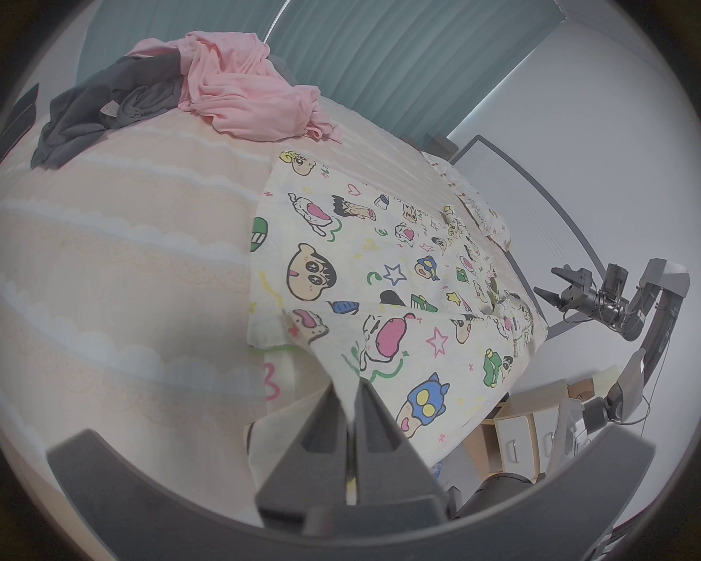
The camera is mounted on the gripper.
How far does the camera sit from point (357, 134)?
505 millimeters
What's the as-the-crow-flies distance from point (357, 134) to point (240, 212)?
557 millimeters
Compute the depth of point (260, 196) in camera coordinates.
158 millimeters
